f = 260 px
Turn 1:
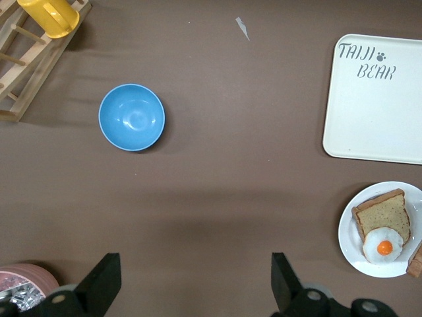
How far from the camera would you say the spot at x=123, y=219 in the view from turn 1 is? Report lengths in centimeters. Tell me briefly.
The depth is 59.4 cm.
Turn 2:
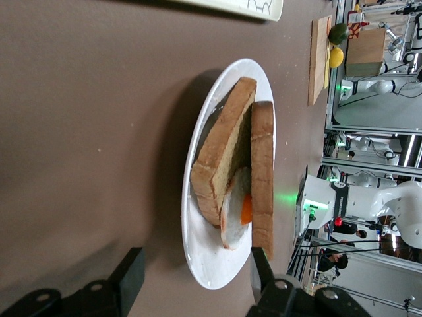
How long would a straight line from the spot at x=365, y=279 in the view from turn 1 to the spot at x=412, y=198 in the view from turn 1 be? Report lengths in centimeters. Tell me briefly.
Around 21.8 cm.
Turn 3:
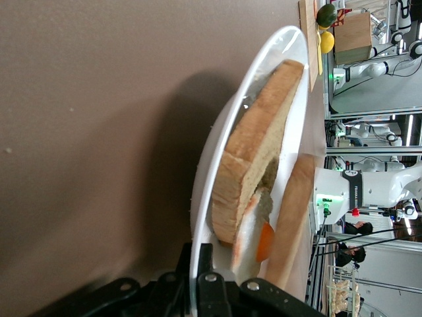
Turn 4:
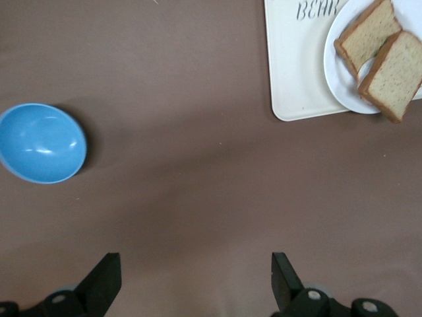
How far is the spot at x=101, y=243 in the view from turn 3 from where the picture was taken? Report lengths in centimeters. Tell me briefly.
Around 12.0 cm.
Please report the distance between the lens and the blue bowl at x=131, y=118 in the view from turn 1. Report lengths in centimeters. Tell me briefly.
That's 56.4 cm.
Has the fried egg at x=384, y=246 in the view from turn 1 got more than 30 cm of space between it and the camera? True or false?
true
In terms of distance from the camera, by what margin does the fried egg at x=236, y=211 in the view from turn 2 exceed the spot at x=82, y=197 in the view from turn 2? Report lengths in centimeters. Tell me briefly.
Depth difference is 10.9 cm.
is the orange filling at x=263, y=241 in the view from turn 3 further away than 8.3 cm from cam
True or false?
true
